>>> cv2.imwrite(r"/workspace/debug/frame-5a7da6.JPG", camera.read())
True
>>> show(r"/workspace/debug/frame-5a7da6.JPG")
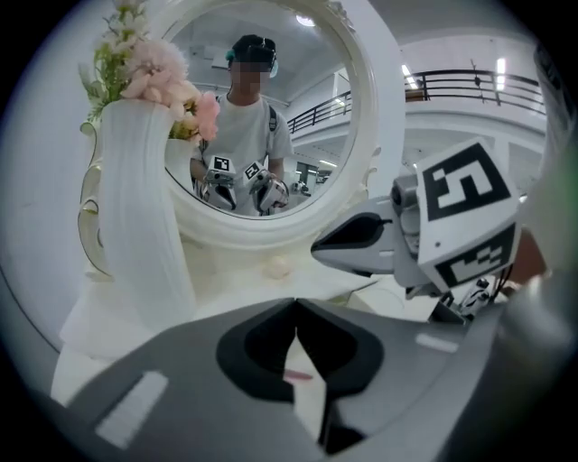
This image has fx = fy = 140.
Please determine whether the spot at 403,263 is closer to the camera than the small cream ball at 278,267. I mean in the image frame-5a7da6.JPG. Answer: Yep.
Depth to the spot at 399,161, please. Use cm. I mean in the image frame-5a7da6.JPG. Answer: 50.9
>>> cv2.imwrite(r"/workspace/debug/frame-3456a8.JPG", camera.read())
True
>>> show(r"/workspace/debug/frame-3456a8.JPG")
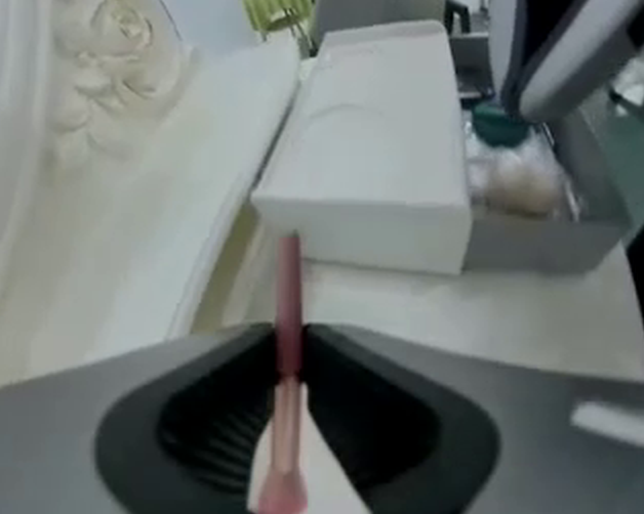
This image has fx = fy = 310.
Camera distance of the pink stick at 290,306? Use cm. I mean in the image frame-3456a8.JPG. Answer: 12.1
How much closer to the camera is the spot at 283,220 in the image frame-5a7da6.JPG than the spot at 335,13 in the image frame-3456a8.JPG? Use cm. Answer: 56.6
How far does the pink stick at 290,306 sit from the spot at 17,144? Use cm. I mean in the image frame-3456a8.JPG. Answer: 19.5
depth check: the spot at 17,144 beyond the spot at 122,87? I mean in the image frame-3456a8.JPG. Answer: Nope.
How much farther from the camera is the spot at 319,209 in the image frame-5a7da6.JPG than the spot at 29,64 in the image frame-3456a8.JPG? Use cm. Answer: 16.1
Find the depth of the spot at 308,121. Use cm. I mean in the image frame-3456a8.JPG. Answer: 24.0
